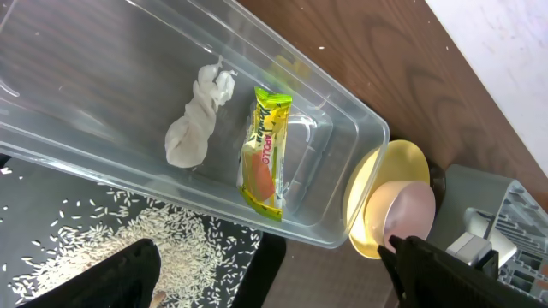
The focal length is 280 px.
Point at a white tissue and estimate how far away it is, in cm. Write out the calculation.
Position in the image: (196, 124)
Endpoints: (176, 166), (222, 60)
Span in the image = √((222 - 176)² + (166 - 60)²) = 116 px
Actual span ≈ 11.3 cm
Depth = focal length · actual span / span in the image = 280 · 11.3 / 116 = 27.3 cm
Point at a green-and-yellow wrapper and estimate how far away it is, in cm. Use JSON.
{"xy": [263, 154], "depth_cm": 25.9}
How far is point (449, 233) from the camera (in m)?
0.48
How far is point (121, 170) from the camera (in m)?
0.23
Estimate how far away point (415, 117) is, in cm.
45.1
